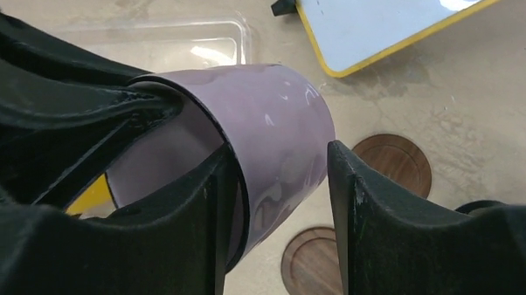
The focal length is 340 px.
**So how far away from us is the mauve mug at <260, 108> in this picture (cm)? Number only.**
13.7

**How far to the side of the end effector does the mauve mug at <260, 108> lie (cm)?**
left by 0.9

